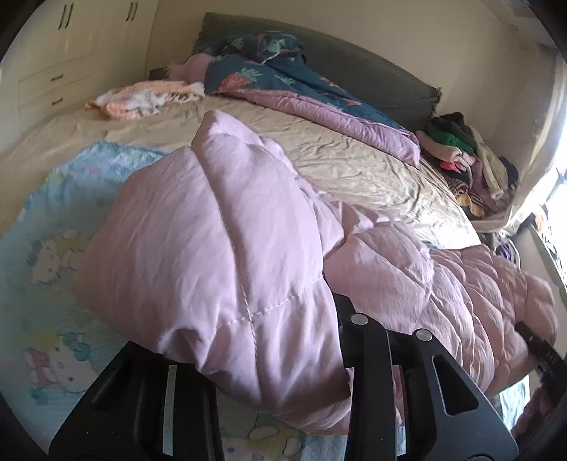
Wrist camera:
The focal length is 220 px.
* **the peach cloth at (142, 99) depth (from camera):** 58.5 cm
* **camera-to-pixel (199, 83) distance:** 79.6 cm
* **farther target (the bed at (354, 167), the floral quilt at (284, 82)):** the floral quilt
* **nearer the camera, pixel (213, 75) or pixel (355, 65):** pixel (213, 75)
